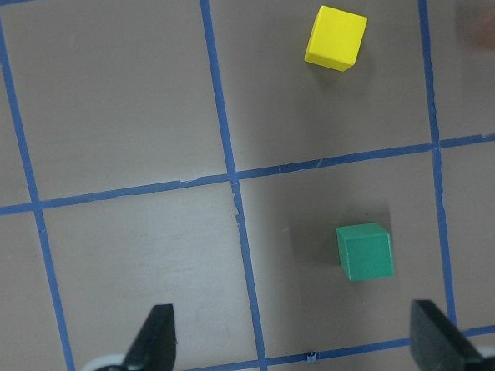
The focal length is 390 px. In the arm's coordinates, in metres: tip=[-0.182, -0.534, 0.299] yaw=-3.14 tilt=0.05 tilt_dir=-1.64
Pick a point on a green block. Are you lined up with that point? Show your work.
Green block: pixel (366, 253)
Spot straight below the gripper: (271, 206)
Error right in the image ≈ 0.099 m
Error up in the image ≈ -0.045 m
Image right, in the arm's axes = (cos(yaw), sin(yaw)) = (cos(-3.14), sin(-3.14)) = (-1.000, -0.002)
Image up, in the arm's axes = (-sin(yaw), cos(yaw)) = (0.002, -1.000)
Move = error right · image right + error up · image up = 0.099 · (-1.000, -0.002) + (-0.045) · (0.002, -1.000) = (-0.099, 0.045) m
Target = tip + move = (-0.182, -0.534) + (-0.099, 0.045) = (-0.281, -0.489) m
Length of the move = √((-0.099)² + 0.045²) = 0.109 m
Lined up (within 0.02 m)? 0.109 ≥ 0.02, so no
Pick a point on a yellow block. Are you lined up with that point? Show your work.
Yellow block: pixel (337, 31)
Spot straight below the gripper: (271, 206)
Error right in the image ≈ 0.068 m
Error up in the image ≈ 0.186 m
Image right, in the arm's axes = (cos(yaw), sin(yaw)) = (cos(-3.14), sin(-3.14)) = (-1.000, -0.002)
Image up, in the arm's axes = (-sin(yaw), cos(yaw)) = (0.002, -1.000)
Move = error right · image right + error up · image up = 0.068 · (-1.000, -0.002) + 0.186 · (0.002, -1.000) = (-0.068, -0.186) m
Target = tip + move = (-0.182, -0.534) + (-0.068, -0.186) = (-0.250, -0.720) m
Length of the move = √((-0.068)² + (-0.186)²) = 0.198 m
Lined up (within 0.02 m)? 0.198 ≥ 0.02, so no
